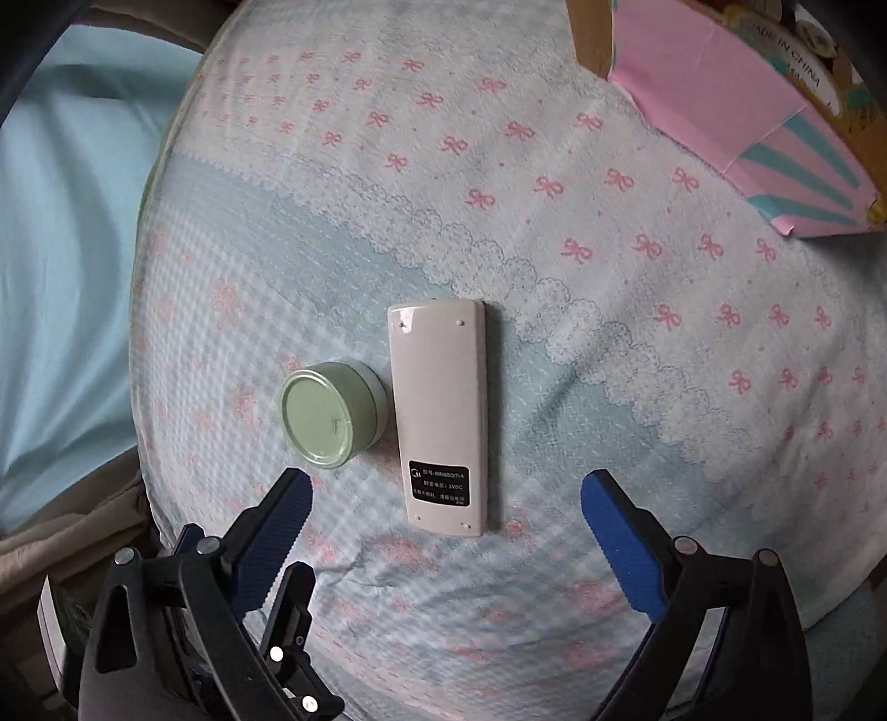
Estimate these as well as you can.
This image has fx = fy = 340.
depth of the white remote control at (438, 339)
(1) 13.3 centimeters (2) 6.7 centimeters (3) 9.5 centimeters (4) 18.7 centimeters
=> (4)
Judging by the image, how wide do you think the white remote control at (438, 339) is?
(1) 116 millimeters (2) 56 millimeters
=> (2)
